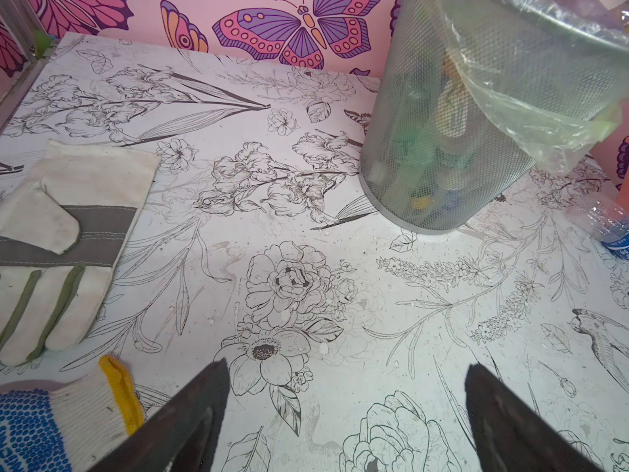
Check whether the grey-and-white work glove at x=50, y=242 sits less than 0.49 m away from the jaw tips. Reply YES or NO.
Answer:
YES
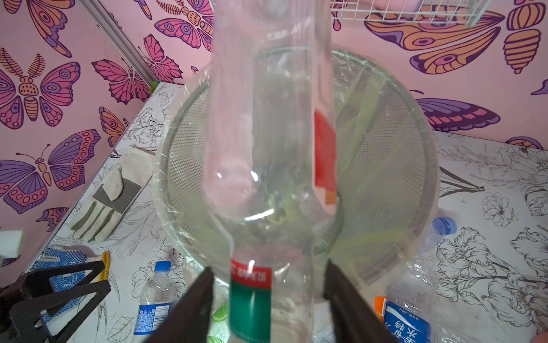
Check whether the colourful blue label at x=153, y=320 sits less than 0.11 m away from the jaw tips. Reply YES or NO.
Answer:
YES
